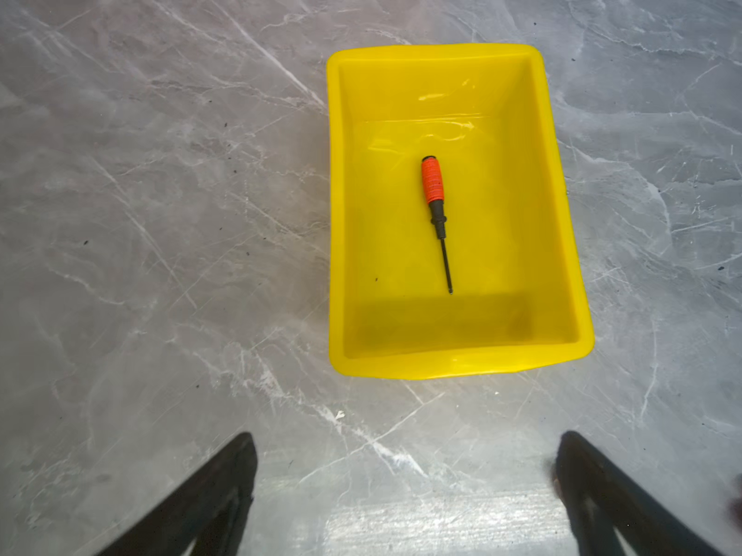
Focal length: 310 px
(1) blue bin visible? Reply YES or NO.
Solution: NO
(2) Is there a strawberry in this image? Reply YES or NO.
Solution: NO
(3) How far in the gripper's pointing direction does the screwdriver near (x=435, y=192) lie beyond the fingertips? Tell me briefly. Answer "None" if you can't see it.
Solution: 23.8 centimetres forward.
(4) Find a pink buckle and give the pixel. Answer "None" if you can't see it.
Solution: None
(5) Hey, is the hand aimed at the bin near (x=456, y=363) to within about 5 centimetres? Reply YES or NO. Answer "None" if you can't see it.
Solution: NO
